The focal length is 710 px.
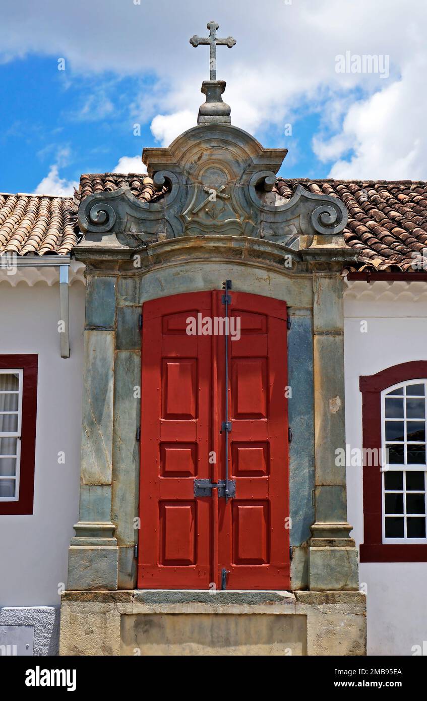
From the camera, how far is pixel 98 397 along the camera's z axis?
7184 mm

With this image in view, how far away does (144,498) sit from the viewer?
7.09 m

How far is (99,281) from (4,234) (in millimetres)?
1895

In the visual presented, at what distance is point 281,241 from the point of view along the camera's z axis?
7391 millimetres

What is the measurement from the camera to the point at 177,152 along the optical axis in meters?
7.34

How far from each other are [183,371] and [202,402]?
14.6 inches

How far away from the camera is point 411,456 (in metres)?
7.82

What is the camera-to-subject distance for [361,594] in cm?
693

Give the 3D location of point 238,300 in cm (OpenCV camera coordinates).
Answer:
(26, -52, 734)

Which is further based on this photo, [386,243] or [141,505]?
[386,243]

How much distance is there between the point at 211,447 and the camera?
7129 millimetres

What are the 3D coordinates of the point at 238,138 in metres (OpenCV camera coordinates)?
(0.26, -2.20, 7.34)

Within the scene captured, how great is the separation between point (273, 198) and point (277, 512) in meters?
3.27

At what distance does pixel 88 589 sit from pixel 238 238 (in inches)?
150

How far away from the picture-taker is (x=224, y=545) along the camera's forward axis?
7.05m

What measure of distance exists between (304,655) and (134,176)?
727 centimetres

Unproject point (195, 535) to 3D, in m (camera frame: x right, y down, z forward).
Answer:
(-0.18, 1.85, 7.06)

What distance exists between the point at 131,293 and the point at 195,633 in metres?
3.44

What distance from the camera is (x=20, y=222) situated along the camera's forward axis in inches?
373
